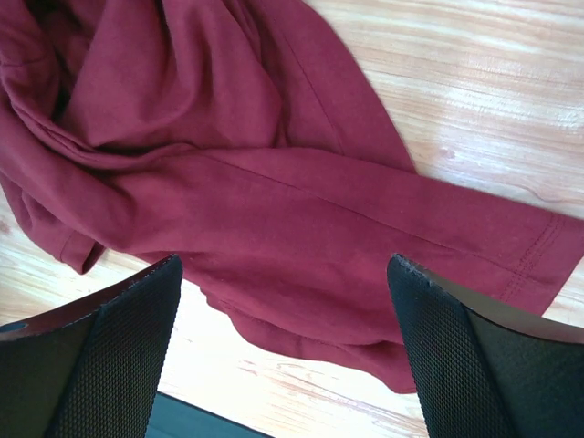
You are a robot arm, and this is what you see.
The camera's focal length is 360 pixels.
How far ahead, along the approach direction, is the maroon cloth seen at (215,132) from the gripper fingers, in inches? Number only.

3.9

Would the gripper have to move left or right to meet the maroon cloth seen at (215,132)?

left

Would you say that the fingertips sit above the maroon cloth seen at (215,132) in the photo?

no

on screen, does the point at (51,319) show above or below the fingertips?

below

